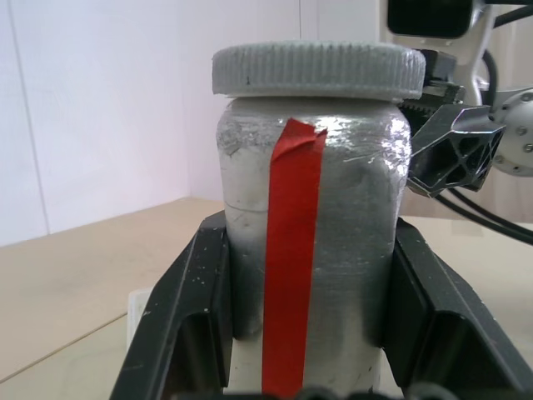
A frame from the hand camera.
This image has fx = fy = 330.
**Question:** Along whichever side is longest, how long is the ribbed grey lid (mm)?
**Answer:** 44 millimeters

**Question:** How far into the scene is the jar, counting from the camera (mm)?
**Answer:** 64 millimeters

